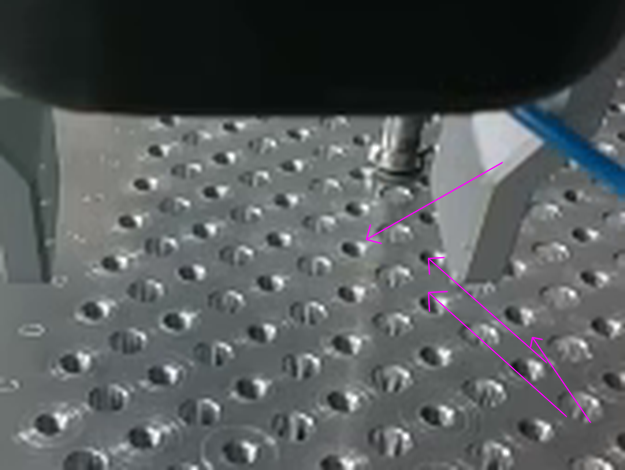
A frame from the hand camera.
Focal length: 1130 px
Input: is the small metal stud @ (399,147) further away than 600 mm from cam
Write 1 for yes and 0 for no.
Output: 0
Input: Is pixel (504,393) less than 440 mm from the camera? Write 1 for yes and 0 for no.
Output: 1
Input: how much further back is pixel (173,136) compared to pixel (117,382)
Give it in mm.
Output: 96 mm
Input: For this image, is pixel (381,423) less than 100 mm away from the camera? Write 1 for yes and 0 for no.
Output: 0
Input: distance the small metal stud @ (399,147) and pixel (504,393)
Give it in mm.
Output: 97 mm
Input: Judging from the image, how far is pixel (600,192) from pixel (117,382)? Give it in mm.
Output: 160 mm
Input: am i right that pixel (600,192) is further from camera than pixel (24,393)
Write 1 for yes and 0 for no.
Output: 1
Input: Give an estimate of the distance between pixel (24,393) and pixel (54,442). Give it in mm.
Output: 17 mm
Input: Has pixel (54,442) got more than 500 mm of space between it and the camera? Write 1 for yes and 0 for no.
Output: 0
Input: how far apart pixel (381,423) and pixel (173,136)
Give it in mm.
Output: 132 mm
